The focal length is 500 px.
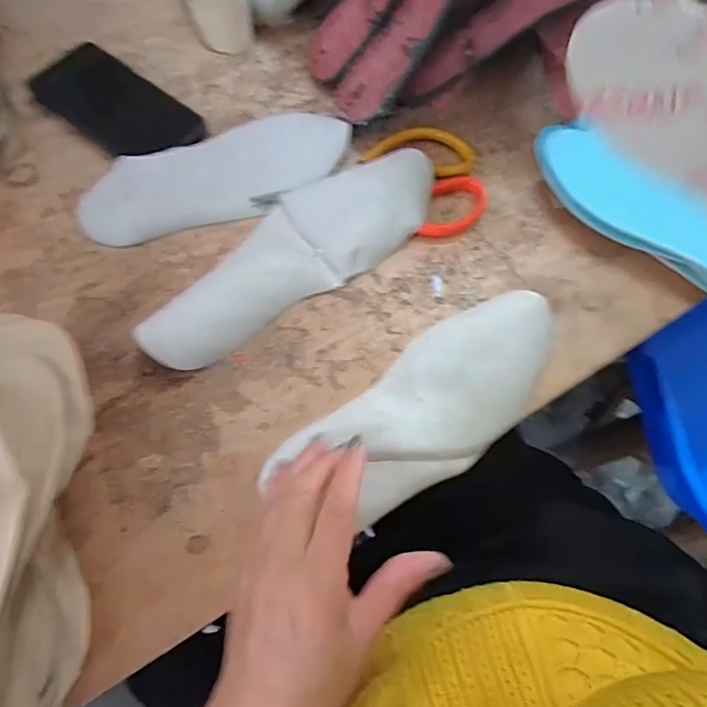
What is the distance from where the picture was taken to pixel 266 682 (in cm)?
23.6

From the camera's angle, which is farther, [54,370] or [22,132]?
[22,132]

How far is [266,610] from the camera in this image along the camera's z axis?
0.249 metres

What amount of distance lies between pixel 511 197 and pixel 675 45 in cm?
19.9

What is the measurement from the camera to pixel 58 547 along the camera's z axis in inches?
11.82

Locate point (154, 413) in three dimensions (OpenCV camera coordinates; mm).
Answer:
(-142, 43, 354)

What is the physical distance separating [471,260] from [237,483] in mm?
252

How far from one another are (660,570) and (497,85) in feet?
1.470

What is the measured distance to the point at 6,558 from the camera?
0.249 meters

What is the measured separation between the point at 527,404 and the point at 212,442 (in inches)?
8.89

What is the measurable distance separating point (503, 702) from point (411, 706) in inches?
2.03

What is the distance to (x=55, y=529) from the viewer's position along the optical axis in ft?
1.003

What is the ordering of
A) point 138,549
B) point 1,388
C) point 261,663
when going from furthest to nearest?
point 138,549, point 1,388, point 261,663

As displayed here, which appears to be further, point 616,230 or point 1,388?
point 616,230

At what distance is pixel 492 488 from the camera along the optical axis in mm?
457

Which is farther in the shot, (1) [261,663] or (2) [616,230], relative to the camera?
(2) [616,230]

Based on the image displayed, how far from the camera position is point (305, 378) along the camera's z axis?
366mm

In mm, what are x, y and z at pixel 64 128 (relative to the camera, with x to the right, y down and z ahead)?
(-261, -203, 448)

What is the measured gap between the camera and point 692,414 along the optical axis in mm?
635

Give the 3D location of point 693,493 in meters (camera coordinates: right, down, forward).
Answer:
(0.290, 0.120, 0.423)

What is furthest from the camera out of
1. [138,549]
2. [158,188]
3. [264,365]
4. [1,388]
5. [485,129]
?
[485,129]

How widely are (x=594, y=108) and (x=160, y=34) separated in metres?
0.444

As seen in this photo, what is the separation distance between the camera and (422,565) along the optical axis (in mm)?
268
